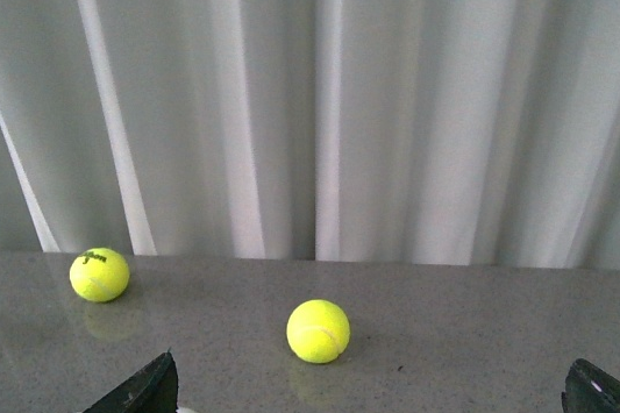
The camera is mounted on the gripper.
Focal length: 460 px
the ball at (318, 329) left/right from fingers (mm):
left 16
end effector advance needed to reach the ball at (318, 329) (mm):
307
